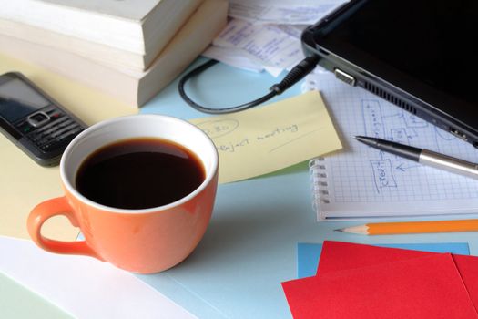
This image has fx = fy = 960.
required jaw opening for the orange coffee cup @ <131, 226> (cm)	11.2
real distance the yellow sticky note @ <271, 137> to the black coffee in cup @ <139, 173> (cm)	13.7
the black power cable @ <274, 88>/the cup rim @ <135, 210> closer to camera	cup rim
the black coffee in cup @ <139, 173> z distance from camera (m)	0.563
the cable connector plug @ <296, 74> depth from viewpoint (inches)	27.8
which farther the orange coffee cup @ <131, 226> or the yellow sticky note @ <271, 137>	yellow sticky note
